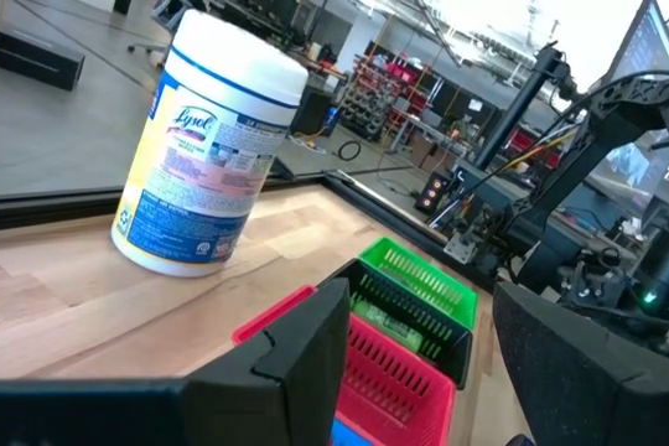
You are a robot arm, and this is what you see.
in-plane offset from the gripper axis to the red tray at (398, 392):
left: 1 mm / down: 181 mm
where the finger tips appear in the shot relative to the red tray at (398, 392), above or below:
above
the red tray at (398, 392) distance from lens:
324 mm
